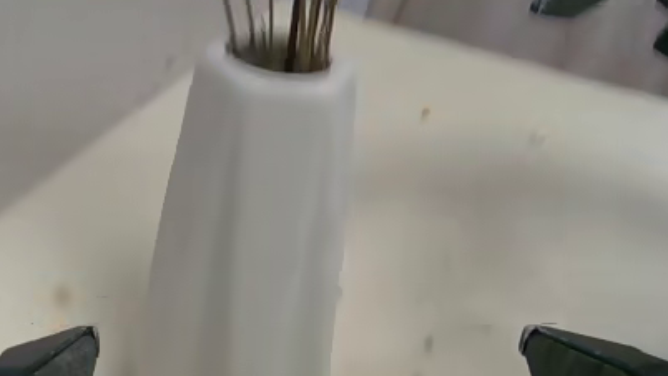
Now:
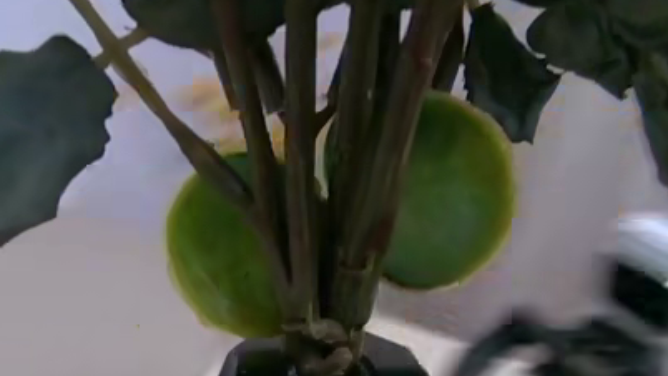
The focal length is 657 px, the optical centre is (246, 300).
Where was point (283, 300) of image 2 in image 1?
moved
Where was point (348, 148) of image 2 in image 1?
moved
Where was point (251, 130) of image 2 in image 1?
moved
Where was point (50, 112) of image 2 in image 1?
moved
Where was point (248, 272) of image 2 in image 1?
moved
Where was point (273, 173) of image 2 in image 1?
moved
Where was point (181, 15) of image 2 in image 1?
moved
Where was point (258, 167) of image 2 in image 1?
moved
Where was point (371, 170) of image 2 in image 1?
moved
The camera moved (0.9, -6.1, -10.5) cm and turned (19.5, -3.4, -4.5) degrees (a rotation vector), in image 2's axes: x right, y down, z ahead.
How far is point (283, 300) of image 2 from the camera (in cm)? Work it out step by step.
In image 1: it moved, so can't triangulate
Estimated depth ≈ 8.7 cm
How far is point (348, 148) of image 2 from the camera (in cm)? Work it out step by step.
In image 1: it moved, so can't triangulate
Estimated depth ≈ 7.9 cm
